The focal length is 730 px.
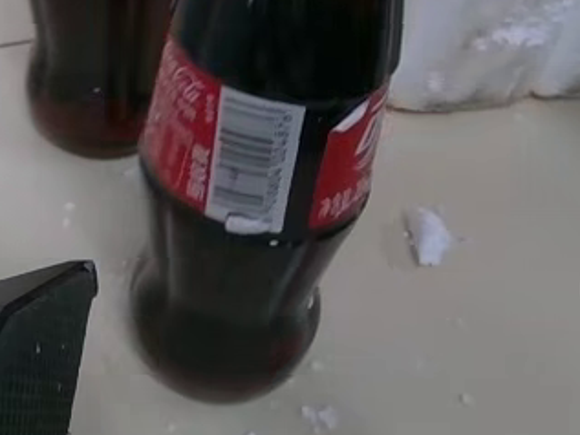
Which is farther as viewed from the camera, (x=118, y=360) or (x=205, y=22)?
(x=118, y=360)

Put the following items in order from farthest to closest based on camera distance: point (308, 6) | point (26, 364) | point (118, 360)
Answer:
point (118, 360) > point (308, 6) > point (26, 364)

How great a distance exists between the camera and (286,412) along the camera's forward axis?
0.21m

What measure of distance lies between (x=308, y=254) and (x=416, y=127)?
0.550ft

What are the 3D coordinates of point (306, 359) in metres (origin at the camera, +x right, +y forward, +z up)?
(0.005, 0.226, -0.045)

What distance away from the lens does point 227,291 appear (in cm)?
17.8

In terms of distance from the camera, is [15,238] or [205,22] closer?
[205,22]

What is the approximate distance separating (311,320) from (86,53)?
0.379ft

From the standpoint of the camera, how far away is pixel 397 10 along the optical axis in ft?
0.48

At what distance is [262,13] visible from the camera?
132 mm

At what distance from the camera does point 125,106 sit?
0.845 feet

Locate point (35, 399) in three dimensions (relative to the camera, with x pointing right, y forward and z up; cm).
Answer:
(-2.9, 8.0, -2.0)

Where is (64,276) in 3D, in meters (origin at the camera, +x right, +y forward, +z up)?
(-0.029, 0.093, -0.008)

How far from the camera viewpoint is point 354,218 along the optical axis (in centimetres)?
16.9

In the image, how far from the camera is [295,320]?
0.667 feet

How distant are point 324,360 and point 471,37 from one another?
0.16 metres

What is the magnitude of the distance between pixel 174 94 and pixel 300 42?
3.0 cm

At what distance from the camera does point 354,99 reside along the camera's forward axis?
0.14m

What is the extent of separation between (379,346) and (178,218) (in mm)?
100

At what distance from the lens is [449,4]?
0.29m

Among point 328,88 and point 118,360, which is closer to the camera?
point 328,88

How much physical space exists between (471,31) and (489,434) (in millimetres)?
167

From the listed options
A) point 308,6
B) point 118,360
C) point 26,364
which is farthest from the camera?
point 118,360
